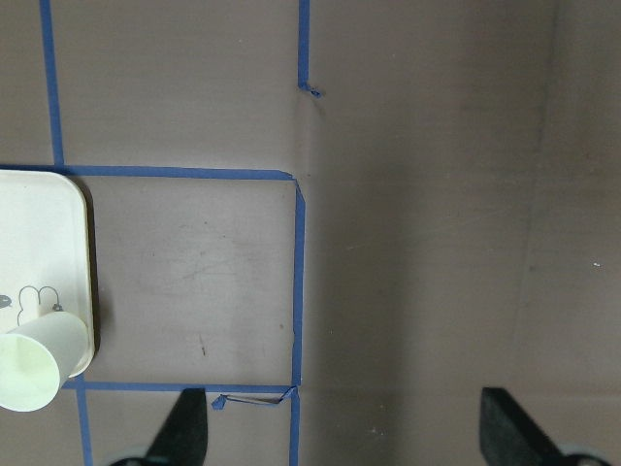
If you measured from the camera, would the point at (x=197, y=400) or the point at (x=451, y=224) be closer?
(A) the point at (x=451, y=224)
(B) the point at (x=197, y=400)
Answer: B
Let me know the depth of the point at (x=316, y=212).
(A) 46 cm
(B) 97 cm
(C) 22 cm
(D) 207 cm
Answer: A
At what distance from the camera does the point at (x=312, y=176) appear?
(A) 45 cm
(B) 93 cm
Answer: A
